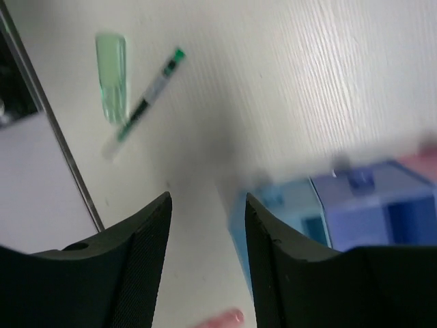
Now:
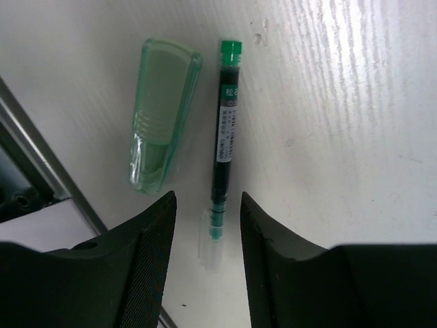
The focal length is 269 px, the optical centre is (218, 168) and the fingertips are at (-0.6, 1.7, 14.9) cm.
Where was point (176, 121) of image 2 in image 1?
[120, 75]
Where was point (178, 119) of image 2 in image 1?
[120, 73]
